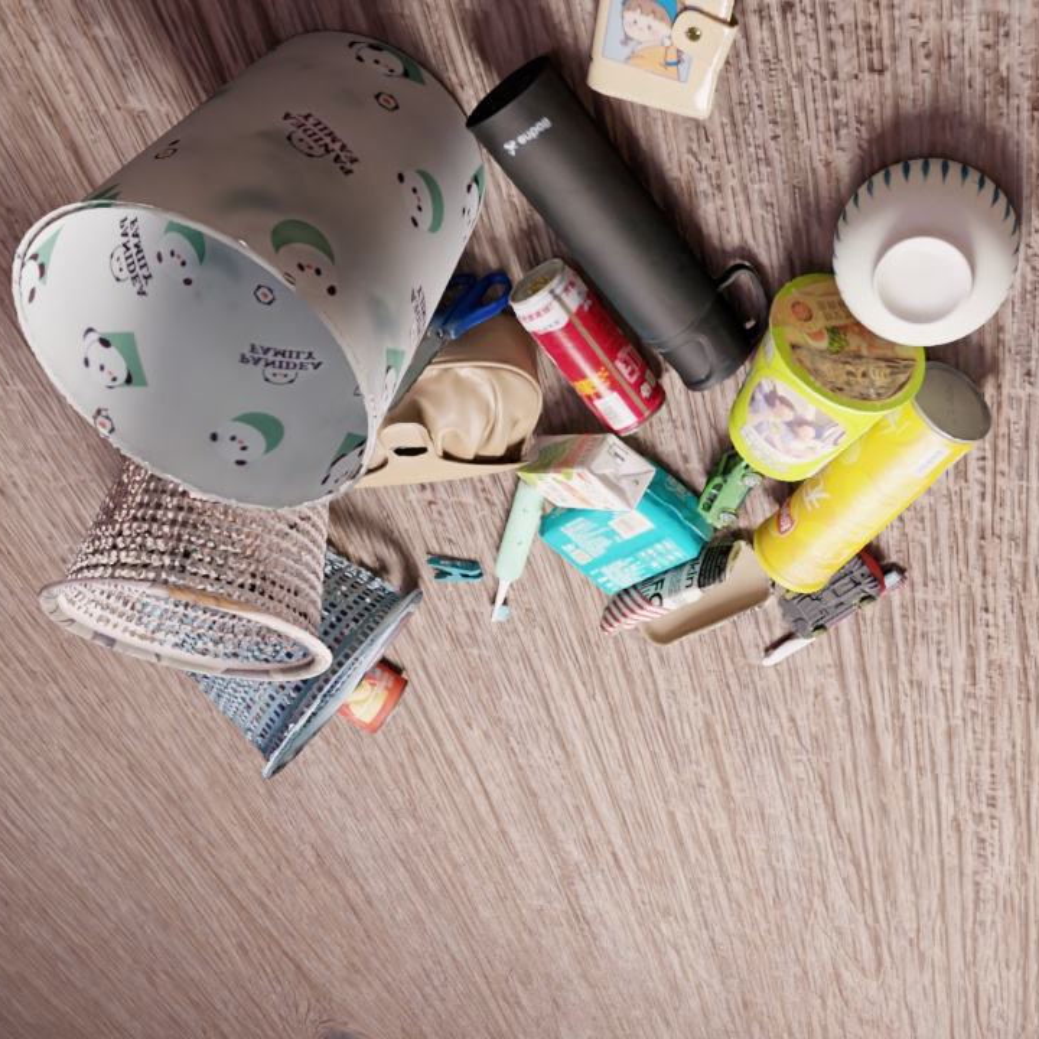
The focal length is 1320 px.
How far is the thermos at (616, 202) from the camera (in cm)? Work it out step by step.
Opposite edges: (489, 90), (747, 358)
Real size parallel to the image plane ≈ 25.0 cm
Apparent size = √((747 − 489)² + (358 − 90)²) = 372 px
Distance from the camera = focal length × real size / apparent size = 1320 × 25.0 / 372 = 88.7 cm
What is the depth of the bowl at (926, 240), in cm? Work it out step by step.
Opposite edges: (832, 252), (1019, 252)
Real size parallel to the image plane ≈ 11.6 cm
Apparent size = 1019 − 832 = 187 px
Distance from the camera = focal length × real size / apparent size = 1320 × 11.6 / 187 = 81.9 cm
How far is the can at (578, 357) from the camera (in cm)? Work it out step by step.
Opposite edges: (529, 272), (646, 422)
Real size parallel to the image plane ≈ 14.0 cm
Apparent size = √((646 − 529)² + (422 − 272)²) = 190 px
Distance from the camera = focal length × real size / apparent size = 1320 × 14.0 / 190 = 97.3 cm
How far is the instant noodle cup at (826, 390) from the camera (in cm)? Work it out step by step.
Opposite edges: (861, 324), (748, 464)
Real size parallel to the image plane ≈ 12.5 cm
Apparent size = √((861 − 748)² + (464 − 324)²) = 180 px
Distance from the camera = focal length × real size / apparent size = 1320 × 12.5 / 180 = 91.7 cm
